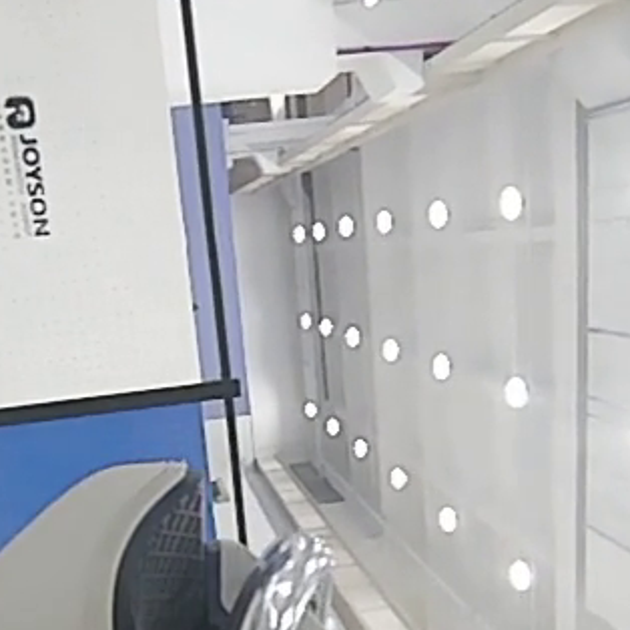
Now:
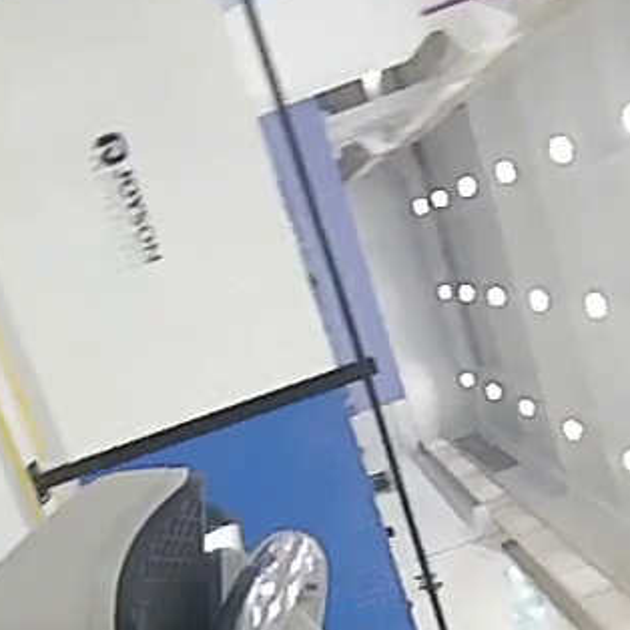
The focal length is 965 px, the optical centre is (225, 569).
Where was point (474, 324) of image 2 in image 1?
[327, 358]
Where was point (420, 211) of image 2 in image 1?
[297, 238]
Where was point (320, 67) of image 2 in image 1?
[232, 76]
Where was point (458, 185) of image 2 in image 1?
[338, 223]
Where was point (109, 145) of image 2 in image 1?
[18, 108]
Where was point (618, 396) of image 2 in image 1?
[445, 456]
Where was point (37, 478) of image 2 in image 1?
out of view
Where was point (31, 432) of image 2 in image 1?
out of view
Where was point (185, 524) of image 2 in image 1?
on the gripper
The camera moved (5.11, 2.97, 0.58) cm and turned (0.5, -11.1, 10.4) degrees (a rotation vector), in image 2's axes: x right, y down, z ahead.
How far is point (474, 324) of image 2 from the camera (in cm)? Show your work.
Same point in image 1: (327, 358)
Lens distortion: small
Corrected for the turn = (327, 358) rotated by (-0.5, 11.1, -10.4) degrees = (480, 326)
Parallax in x = 480 − 474 = 6 px, too small to triangulate
Depth ≈ 806.1 cm
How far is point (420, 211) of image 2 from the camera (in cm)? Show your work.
Same point in image 1: (297, 238)
Lens distortion: small
Corrected for the turn = (297, 238) rotated by (-0.5, 11.1, -10.4) degrees = (426, 213)
Parallax in x = 426 − 420 = 6 px, too small to triangulate
Depth ≈ 790.2 cm
